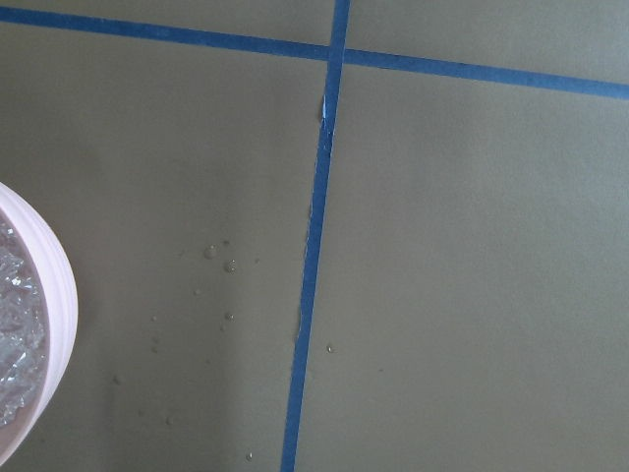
Please tell me the depth of the point at [308, 364] as seen from the camera.
A. 19 cm
B. 57 cm
C. 98 cm
D. 33 cm
-> D. 33 cm
Please give distance of the point at [308, 364] from the point at [504, 62].
A. 26 cm
B. 12 cm
-> A. 26 cm
Calculate the distance from the point at [72, 195] to the point at [21, 167].
A. 4 cm
B. 9 cm
-> A. 4 cm
Let me know the depth of the point at [72, 195].
A. 21 cm
B. 48 cm
C. 32 cm
D. 14 cm
-> C. 32 cm
How far is the point at [504, 62] from where the picture was taken?
A. 21 cm
B. 32 cm
-> B. 32 cm
